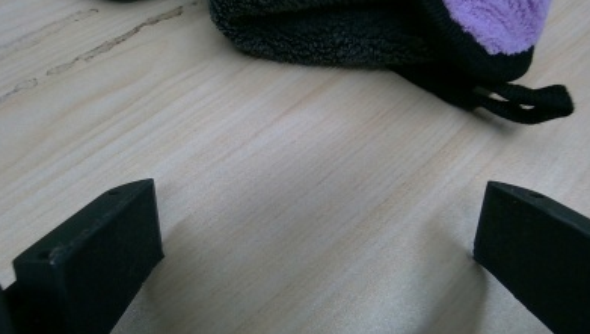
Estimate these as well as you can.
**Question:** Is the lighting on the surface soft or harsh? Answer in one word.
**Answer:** Soft

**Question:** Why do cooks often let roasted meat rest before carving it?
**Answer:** Resting helps the meat hold on to its juices when it is cut.

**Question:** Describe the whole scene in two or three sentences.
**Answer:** A pale surface with wood grain fills most of the view, with a dark crack-like mark near the top left. A fuzzy black and purple cloth with a black loop lies at the top. Two black gripper fingers show at the lower left and lower right.

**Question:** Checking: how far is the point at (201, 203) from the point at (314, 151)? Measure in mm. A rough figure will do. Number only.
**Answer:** 42

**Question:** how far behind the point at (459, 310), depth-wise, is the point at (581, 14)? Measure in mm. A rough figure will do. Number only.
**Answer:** 59

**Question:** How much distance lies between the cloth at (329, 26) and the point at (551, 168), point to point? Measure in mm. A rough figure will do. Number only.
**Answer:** 92

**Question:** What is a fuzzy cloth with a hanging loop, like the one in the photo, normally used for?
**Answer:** It is normally used for wiping or drying things.

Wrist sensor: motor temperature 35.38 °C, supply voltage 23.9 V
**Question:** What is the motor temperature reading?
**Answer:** 35.38 °C

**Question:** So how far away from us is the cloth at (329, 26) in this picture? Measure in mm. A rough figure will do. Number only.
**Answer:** 120

